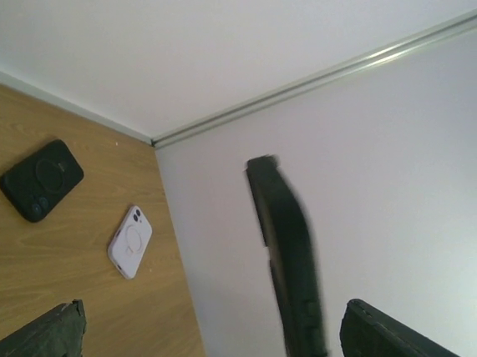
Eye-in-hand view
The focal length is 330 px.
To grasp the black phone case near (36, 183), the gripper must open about 7cm.
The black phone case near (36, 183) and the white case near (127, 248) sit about 21cm from each other.
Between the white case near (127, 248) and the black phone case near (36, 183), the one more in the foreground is the black phone case.
